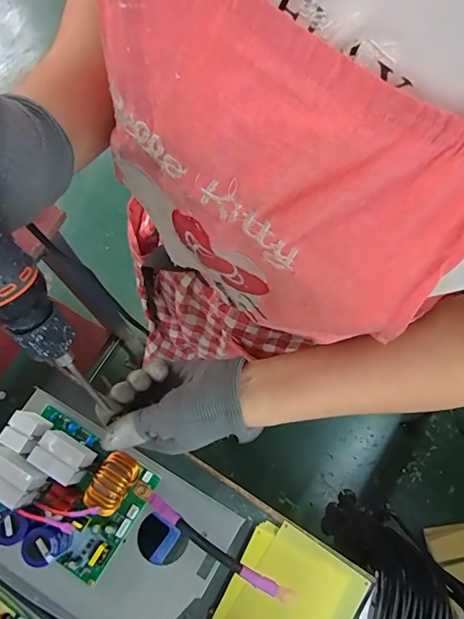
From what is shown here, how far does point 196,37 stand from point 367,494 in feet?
4.135

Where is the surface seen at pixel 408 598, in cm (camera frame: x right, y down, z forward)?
(21.5, 35.1, 49.8)

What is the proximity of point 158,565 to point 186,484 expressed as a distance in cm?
8.4

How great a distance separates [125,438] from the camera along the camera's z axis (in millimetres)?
340

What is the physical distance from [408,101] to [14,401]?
57.9cm

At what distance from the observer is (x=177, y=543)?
1.470ft

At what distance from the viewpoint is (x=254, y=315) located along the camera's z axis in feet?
1.058

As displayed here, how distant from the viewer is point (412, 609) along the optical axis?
49.2cm

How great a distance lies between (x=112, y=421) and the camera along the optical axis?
0.351 meters

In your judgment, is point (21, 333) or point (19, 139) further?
point (21, 333)

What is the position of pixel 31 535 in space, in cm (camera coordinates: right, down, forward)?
(-18.8, 21.3, 40.2)

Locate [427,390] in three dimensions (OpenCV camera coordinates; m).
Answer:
(0.143, 0.060, 0.308)

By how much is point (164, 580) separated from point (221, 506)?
0.092 metres

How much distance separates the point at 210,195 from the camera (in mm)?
227

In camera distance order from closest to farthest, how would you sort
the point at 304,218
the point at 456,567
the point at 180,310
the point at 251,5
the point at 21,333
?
the point at 251,5, the point at 304,218, the point at 21,333, the point at 180,310, the point at 456,567

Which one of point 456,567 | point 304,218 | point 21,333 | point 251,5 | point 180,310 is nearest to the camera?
point 251,5

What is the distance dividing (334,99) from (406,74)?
0.027 metres

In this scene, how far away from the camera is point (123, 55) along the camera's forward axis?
21.2cm

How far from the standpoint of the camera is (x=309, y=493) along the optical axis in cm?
120.8

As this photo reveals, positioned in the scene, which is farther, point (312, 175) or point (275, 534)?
point (275, 534)

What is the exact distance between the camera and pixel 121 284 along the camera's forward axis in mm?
1268

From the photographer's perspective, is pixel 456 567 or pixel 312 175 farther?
pixel 456 567

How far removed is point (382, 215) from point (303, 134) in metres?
0.047
